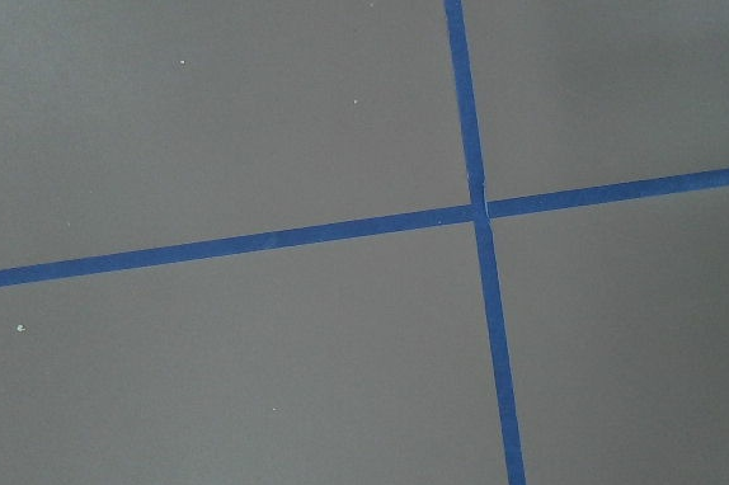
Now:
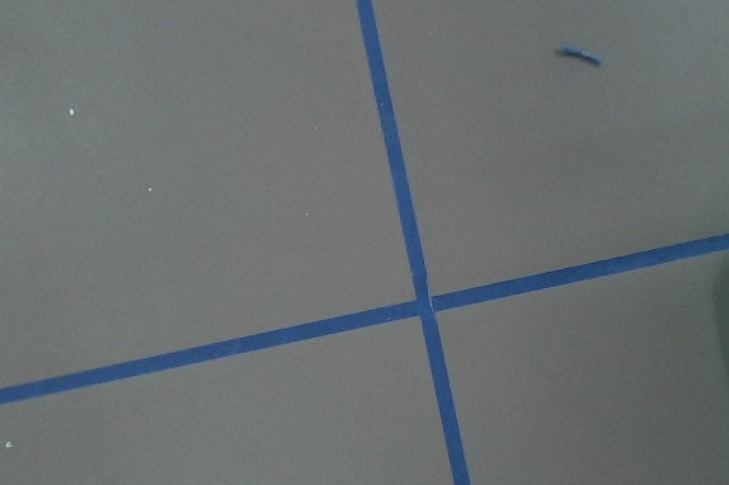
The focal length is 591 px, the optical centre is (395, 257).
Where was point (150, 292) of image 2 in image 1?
[179, 176]
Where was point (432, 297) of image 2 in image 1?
[488, 202]
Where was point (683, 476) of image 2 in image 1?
out of view
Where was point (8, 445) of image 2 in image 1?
[19, 328]
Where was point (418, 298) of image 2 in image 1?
[473, 203]
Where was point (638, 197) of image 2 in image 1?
[723, 108]
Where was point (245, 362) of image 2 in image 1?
[280, 258]
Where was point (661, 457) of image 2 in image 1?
[717, 388]
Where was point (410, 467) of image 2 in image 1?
[451, 381]
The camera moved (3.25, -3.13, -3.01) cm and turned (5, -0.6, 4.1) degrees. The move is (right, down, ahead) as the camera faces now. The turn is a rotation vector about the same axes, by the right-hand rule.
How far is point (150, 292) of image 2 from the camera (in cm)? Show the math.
In image 1: (179, 176)
Lens distortion: small
Without the rotation = (179, 176) rotated by (-5, 0.6, -4.1) degrees = (184, 243)
Parallax in y = 243 - 292 = -49 px
Pixels from centre = 243 - 257 = -14 px
Depth = (focal length * move down - pixels from centre * move ahead) / parallax = (591 * (-3.13) - (-14) * (-3.01)) / (-49) = (-1849.83 - 42.14) / (-49) = -1891.97 / (-49) = 38.6 cm
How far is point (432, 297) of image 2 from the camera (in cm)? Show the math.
In image 1: (488, 202)
Lens distortion: small
Without the rotation = (488, 202) rotated by (-5, 0.6, -4.1) degrees = (492, 247)
Parallax in x = 492 - 432 = 60 px
Pixels from centre = 492 - 395 = 97 px
Depth = (focal length * move right - pixels from centre * move ahead) / parallax = (591 * 3.25 - 97 * (-3.01)) / 60 = (1920.75 - (-291.97)) / 60 = 2212.72 / 60 = 36.9 cm
